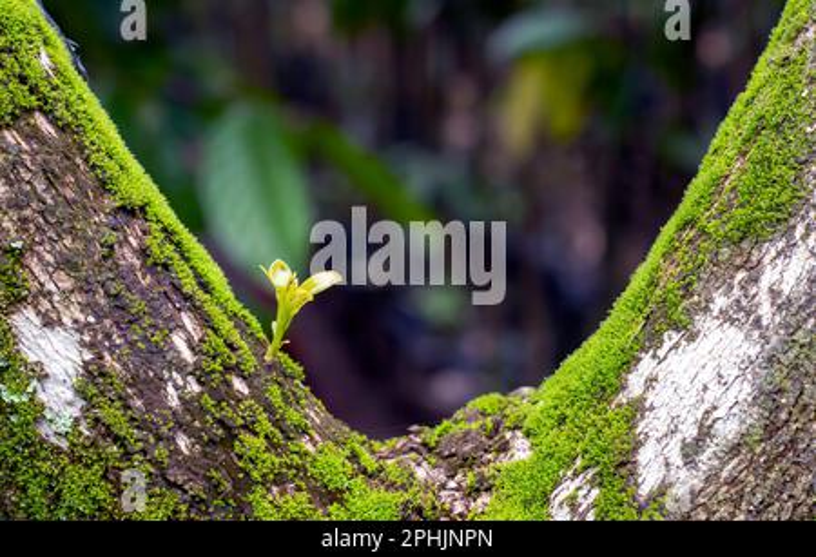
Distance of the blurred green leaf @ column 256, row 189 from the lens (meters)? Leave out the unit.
1.281
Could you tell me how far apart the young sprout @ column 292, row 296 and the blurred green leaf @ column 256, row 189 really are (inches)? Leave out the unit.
22.4
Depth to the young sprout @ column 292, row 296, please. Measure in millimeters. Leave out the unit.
723
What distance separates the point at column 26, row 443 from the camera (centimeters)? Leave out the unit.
65.8
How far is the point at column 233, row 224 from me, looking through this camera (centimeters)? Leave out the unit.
126.0
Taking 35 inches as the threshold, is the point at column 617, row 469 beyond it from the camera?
no
